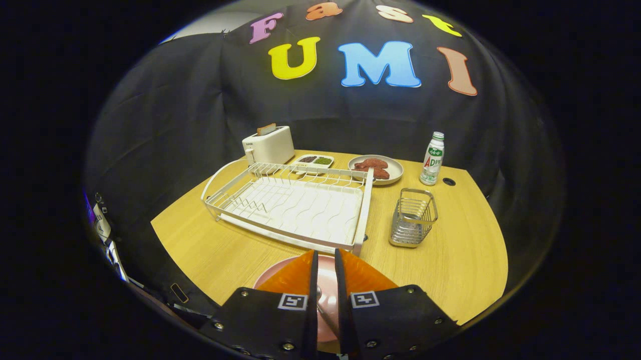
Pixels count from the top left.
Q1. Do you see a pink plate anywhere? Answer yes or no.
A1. Yes.

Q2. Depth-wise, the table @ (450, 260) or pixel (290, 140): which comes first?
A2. The table @ (450, 260).

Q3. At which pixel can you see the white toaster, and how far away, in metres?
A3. (269, 145), 0.55 m

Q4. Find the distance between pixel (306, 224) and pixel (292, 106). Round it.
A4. 0.66 m.

